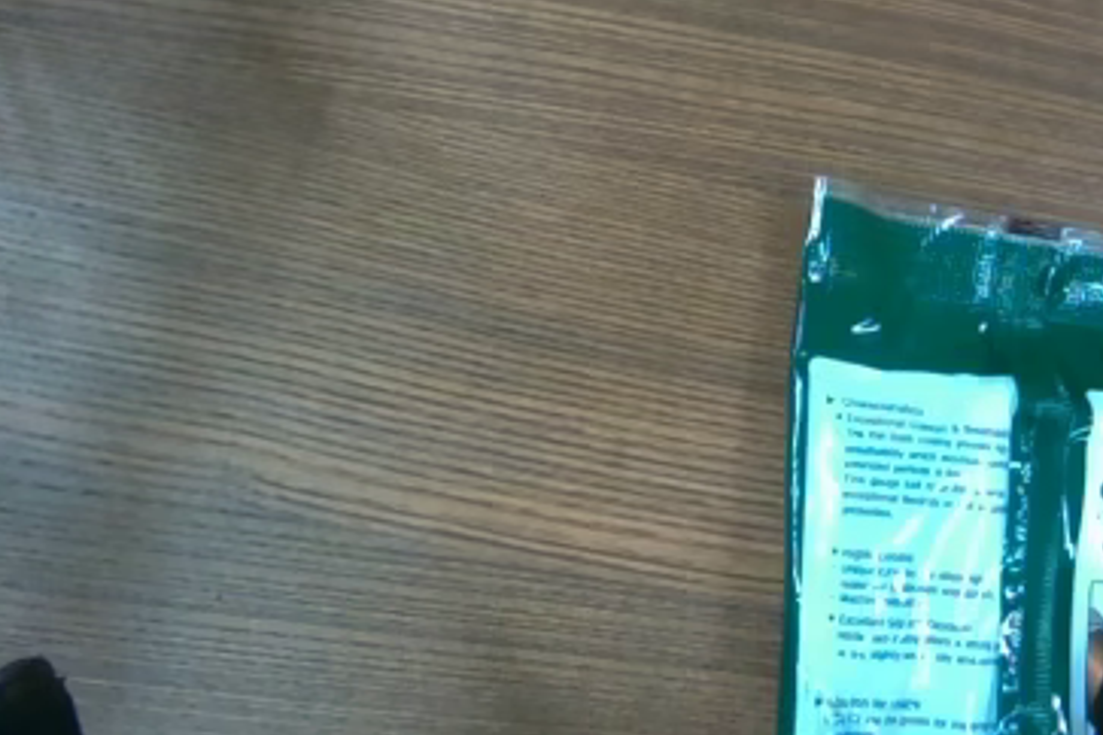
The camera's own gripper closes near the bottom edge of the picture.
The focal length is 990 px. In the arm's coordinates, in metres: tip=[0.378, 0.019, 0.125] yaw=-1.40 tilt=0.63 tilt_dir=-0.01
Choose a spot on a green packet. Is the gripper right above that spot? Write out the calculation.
Green packet: at (1031, 493)
Spot straight below the gripper: (511, 605)
Error right in the picture ≈ 0.123 m
Error up in the picture ≈ 0.026 m
Picture right, in the arm's axes = (cos(yaw), sin(yaw)) = (cos(-1.40), sin(-1.40)) = (0.170, -0.985)
Picture up, in the arm's axes = (-sin(yaw), cos(yaw)) = (0.985, 0.170)
Move = error right · picture right + error up · picture up = 0.123 · (0.170, -0.985) + 0.026 · (0.985, 0.170) = (0.047, -0.117) m
New position = tip + move = (0.378, 0.019) + (0.047, -0.117) = (0.425, -0.098) m
Distance to move = √(0.047² + (-0.117)²) = 0.126 m
Lined up (within 0.02 m)? 0.126 ≥ 0.02, so no
